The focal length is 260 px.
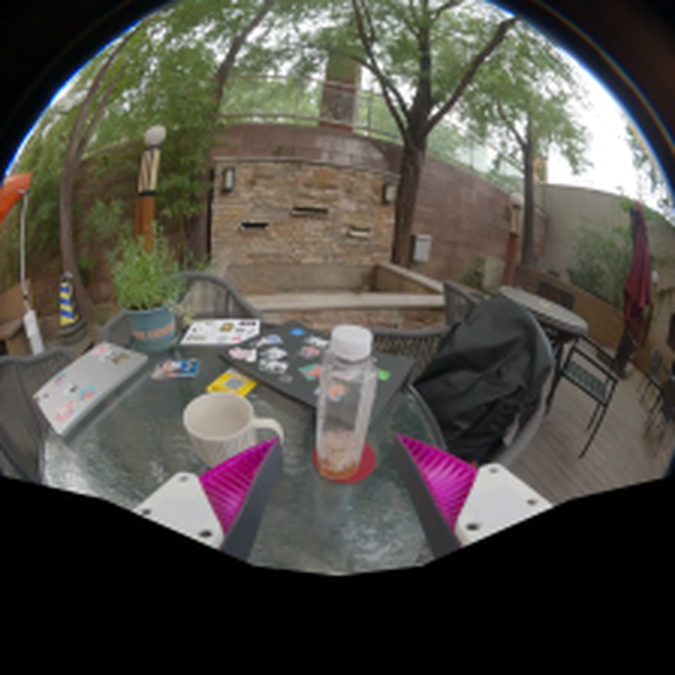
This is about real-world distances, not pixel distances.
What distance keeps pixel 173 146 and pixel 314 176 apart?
1.784 metres

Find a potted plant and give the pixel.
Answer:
(146, 287)

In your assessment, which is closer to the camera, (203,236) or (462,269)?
(203,236)

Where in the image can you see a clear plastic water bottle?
(348, 399)

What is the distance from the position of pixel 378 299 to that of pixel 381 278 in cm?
128.0

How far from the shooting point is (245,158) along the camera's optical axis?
2.485 m

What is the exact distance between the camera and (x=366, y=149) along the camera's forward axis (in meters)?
2.823

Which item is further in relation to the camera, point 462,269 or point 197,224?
point 462,269

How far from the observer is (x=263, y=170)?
2.618 meters

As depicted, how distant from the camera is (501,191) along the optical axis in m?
3.207

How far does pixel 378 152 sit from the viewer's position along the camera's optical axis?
9.427 ft

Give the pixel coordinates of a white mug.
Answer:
[227,420]

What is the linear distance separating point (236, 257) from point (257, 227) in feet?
1.464

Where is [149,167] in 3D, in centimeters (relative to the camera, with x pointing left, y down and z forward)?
(175.0, -155.4, 150.3)

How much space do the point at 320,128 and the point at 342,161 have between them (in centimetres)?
57.0

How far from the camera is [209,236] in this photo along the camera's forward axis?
275.6 cm

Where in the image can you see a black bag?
(483, 369)

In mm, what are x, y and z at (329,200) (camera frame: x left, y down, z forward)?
(115, -1684, 2967)

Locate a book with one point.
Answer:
(91,384)

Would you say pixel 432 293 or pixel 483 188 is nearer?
pixel 432 293

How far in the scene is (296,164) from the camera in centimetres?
269.1

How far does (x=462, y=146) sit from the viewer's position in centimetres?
272.0

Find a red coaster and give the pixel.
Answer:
[366,468]
